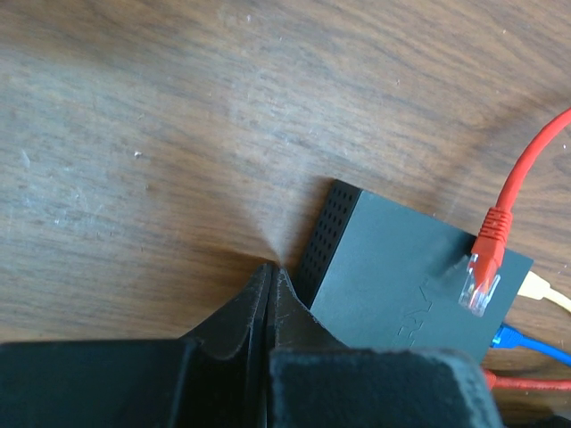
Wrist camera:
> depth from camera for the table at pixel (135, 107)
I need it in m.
About 0.122 m.
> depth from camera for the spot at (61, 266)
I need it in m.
About 0.129 m.
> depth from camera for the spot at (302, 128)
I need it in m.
About 0.140 m.
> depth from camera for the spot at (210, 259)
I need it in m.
About 0.144 m.
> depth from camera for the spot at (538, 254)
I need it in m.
About 0.194 m.
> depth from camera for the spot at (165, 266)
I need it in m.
About 0.139 m.
